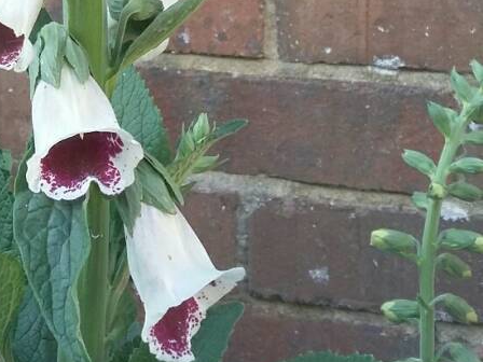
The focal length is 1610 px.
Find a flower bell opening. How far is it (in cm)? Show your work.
Pixel: (83, 163)
Edge pixels: (41, 173), (123, 149)
Size in pixels = sqrt((123 - 41)**2 + (173 - 149)**2) = 85 px
True size ~ 3.5 cm
Distance from the camera = focal length * true size / size in pixels = 1610 * 3.5 / 85 = 66.3 cm
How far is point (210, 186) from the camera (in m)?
1.096
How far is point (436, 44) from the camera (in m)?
1.008
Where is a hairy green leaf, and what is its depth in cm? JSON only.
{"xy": [55, 267], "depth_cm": 64.1}
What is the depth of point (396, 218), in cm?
104.4
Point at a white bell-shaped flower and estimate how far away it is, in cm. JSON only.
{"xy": [174, 281], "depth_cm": 68.2}
